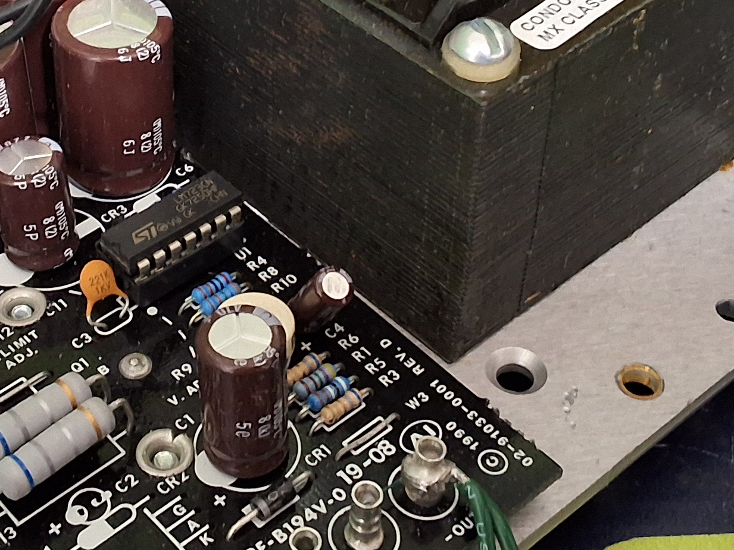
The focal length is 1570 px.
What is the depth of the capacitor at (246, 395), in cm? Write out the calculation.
Edge pixels: (236, 311), (248, 478)
Real span ≈ 1.9 cm
Span in pixels = √((248 - 236)² + (478 - 311)²) = 167 px
Distance = focal length · real span / span in pixels = 1570 · 1.9 / 167 = 17.9 cm
